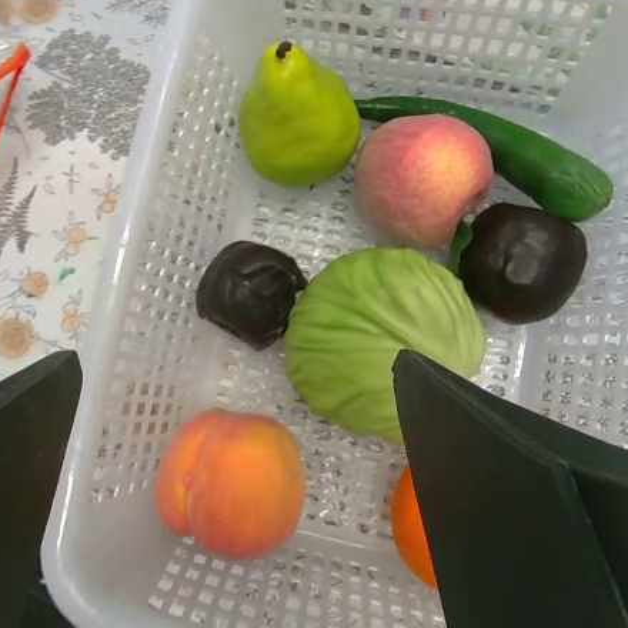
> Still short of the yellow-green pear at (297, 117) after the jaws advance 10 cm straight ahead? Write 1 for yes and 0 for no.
1
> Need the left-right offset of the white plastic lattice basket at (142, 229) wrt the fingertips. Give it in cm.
4.8 cm to the left
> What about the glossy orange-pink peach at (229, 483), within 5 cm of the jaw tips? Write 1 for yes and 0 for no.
0
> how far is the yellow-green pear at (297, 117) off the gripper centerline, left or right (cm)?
3.1 cm to the right
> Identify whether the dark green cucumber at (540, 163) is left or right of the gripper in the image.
right
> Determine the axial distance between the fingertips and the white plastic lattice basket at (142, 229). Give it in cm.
12.0 cm
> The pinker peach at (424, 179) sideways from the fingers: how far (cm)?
9.3 cm to the right
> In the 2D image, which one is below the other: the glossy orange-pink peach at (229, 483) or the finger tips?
the glossy orange-pink peach at (229, 483)
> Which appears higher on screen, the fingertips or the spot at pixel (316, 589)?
the fingertips
